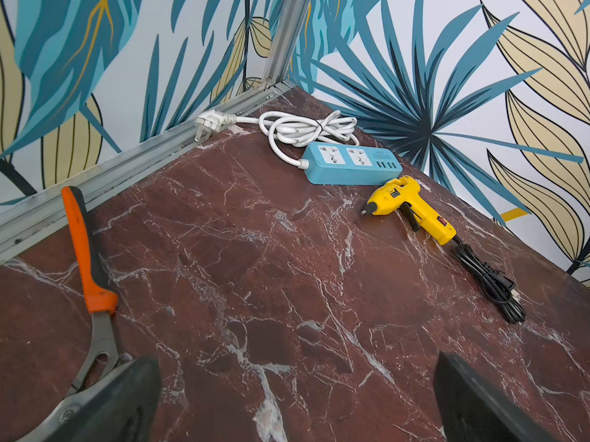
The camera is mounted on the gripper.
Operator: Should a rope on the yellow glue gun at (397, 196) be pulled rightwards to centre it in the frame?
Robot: no
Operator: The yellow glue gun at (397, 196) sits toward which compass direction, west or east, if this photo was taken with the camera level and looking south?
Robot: west
